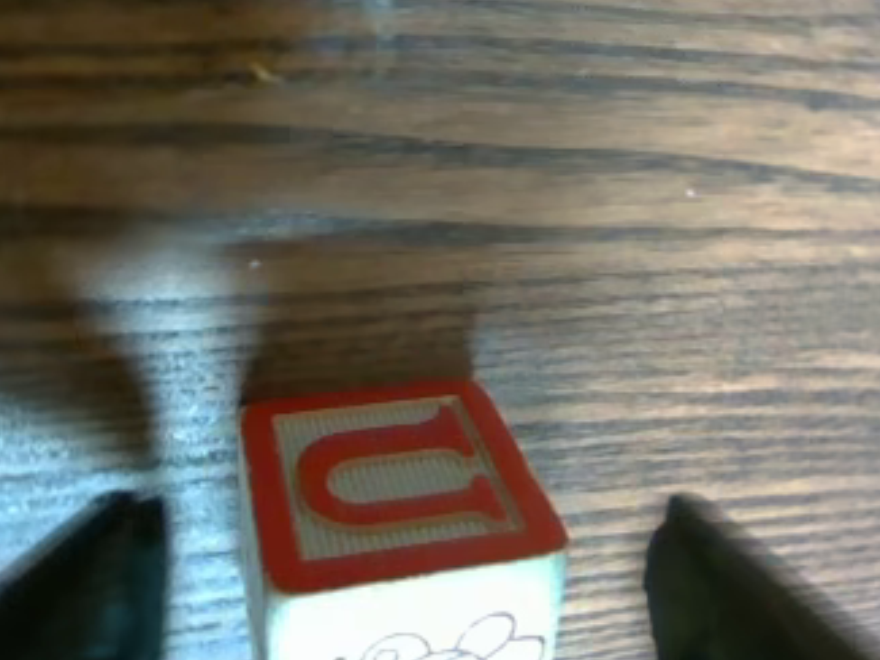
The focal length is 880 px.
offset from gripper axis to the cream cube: Right: 0.3 cm / up: 0.8 cm
